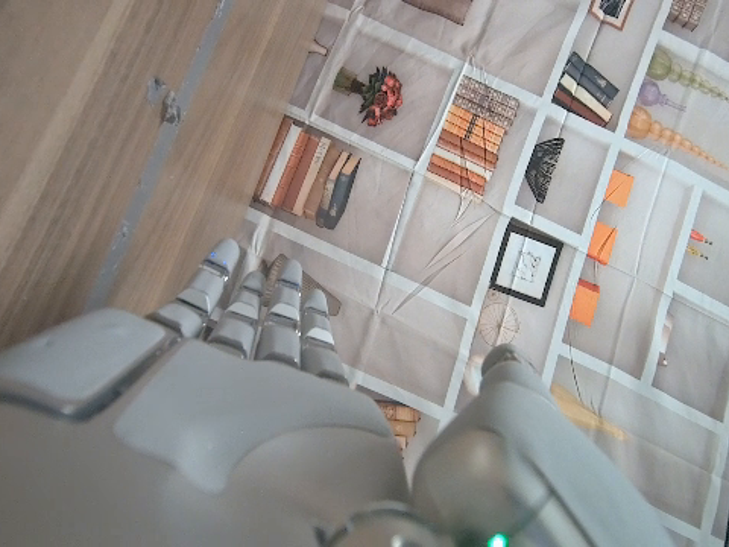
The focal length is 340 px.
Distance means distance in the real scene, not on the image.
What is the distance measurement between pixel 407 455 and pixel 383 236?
31.1 cm

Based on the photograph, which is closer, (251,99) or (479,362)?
(251,99)

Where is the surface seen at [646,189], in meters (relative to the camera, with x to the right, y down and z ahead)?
(0.474, -0.131, 0.646)

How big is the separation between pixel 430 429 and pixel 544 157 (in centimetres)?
45.6

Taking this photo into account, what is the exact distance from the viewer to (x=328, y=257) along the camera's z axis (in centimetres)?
52.4

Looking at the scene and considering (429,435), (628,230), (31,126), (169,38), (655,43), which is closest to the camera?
(31,126)

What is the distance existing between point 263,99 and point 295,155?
0.134 m

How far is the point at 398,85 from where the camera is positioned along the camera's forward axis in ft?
1.915

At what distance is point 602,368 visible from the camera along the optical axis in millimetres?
589

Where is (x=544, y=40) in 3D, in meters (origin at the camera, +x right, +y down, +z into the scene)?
(0.308, -0.375, 0.647)

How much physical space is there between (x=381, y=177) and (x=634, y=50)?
0.515 metres

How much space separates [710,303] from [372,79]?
66.1cm

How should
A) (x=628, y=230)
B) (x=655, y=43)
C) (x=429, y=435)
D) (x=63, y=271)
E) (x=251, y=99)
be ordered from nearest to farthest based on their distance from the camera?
1. (x=63, y=271)
2. (x=251, y=99)
3. (x=429, y=435)
4. (x=628, y=230)
5. (x=655, y=43)

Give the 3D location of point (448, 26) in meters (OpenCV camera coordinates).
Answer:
(0.139, -0.391, 0.616)

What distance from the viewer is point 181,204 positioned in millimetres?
275

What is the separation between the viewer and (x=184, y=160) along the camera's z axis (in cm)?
25.7

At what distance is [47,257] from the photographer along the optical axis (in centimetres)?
15.0

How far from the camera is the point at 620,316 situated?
23.88 inches

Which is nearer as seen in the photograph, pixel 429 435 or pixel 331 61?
pixel 429 435

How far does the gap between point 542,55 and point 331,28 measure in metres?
0.370

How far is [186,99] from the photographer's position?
23.2cm

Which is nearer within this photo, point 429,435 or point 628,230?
point 429,435

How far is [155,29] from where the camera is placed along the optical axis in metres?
0.180
